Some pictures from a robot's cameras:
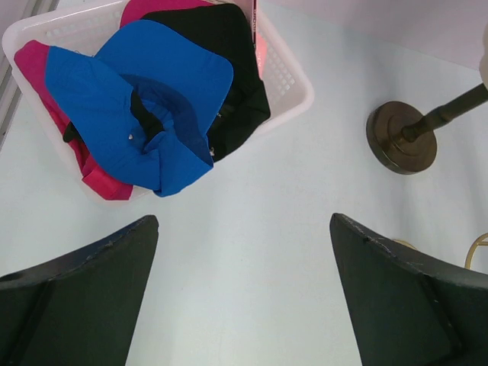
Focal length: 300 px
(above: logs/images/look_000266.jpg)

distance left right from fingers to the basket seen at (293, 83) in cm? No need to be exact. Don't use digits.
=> right by eight centimetres
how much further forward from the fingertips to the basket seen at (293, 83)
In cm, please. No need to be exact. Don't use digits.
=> thirty-three centimetres
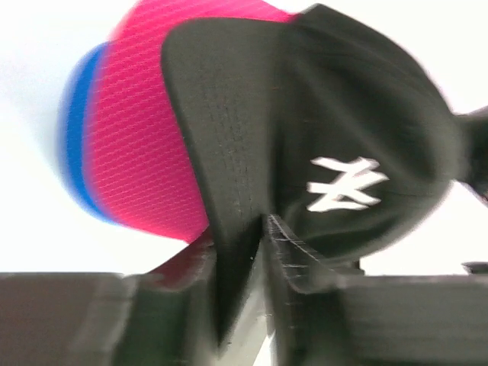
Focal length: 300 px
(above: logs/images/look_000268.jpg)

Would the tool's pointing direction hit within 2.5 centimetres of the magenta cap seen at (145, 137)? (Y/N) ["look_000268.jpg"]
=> N
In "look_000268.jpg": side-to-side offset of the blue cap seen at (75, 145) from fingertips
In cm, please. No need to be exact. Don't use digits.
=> left by twelve centimetres
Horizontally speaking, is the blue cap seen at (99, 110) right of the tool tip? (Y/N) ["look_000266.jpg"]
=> N
